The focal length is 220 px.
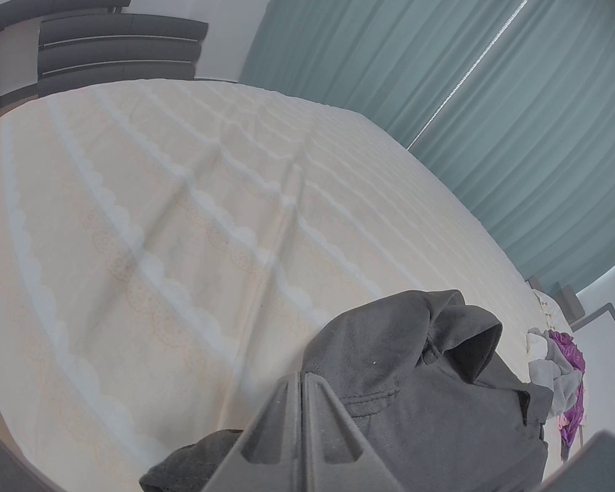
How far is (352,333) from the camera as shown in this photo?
0.150m

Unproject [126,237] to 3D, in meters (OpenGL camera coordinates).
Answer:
(-0.132, 0.009, -0.131)

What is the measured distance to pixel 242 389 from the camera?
110 mm

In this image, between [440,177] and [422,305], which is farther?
[440,177]

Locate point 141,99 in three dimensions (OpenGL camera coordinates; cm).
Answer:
(-25.9, 23.9, -25.9)

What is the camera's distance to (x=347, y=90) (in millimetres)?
1374

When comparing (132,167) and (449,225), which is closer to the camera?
(132,167)

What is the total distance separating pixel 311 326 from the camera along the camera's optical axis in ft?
0.530

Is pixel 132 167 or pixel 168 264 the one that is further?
pixel 132 167

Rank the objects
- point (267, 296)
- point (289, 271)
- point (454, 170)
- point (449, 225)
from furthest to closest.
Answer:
point (454, 170) > point (449, 225) > point (289, 271) > point (267, 296)

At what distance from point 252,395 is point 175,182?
19.1cm

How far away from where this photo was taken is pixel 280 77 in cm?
157.6

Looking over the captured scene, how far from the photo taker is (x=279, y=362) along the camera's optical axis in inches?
5.21

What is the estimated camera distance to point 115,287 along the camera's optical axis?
0.109 meters

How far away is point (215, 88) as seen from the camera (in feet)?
1.332

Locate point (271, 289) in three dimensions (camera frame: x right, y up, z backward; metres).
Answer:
(-0.028, -0.034, -0.165)

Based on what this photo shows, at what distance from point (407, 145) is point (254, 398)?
160.8 cm

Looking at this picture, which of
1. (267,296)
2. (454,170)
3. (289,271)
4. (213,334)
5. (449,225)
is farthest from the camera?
(454,170)

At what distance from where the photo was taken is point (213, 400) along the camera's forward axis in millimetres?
99

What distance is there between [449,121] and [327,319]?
1542 mm

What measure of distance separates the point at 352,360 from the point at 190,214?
0.567 ft

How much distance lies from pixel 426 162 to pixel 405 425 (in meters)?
1.551

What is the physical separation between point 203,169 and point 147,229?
3.94 inches
